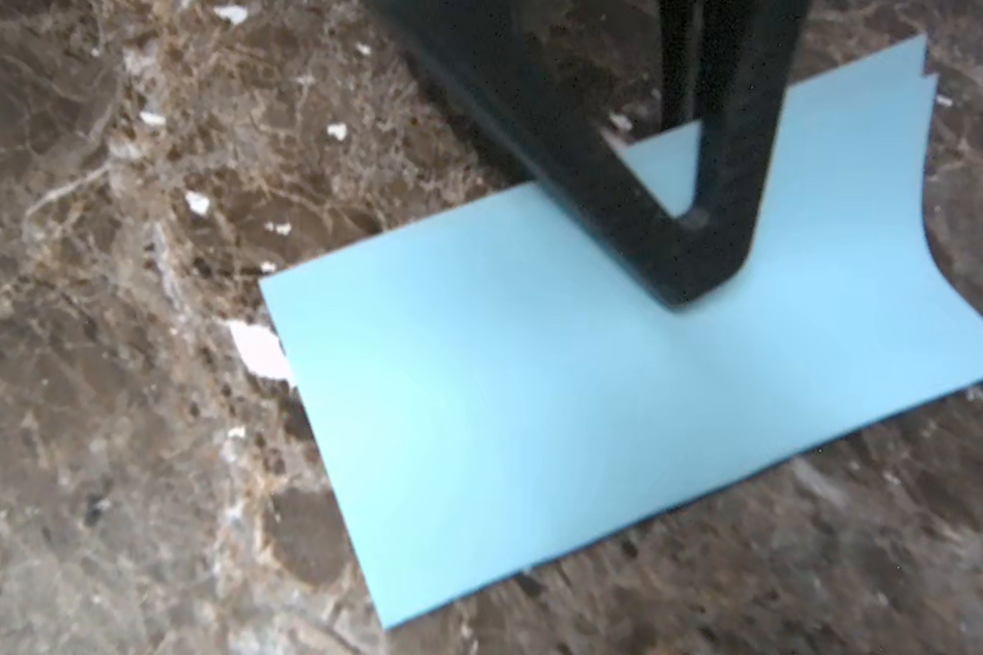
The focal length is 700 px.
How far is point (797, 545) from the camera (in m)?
0.114
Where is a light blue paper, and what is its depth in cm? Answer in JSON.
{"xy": [526, 407], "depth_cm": 12.2}
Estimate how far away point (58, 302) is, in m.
0.136
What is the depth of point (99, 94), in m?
0.159
